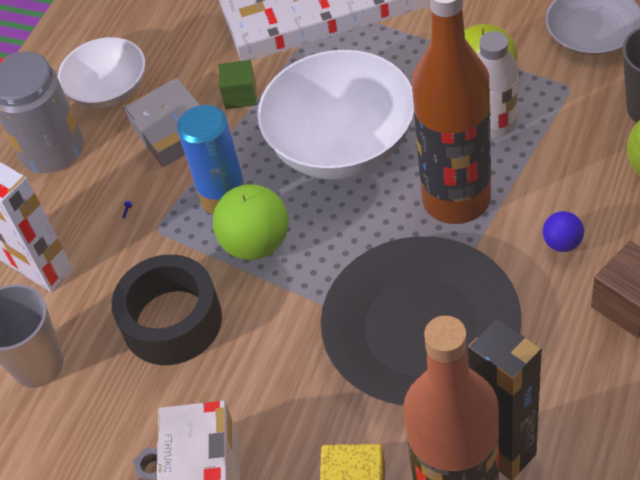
Camera distance of pixel x=198, y=428? [m] A rough figure will do. approximately 1.1 m
Where along the depth axis is the bowl at x=102, y=72, counting from the camera? [m] A rough figure will do. approximately 1.5 m
i need the depth for the ball at x=563, y=231
[m] A rough figure will do. approximately 1.2 m
What distance separates pixel x=195, y=458 from the camera? [m] A rough figure will do. approximately 1.1 m
Report the depth value at pixel x=107, y=92. [m] A rough figure will do. approximately 1.5 m
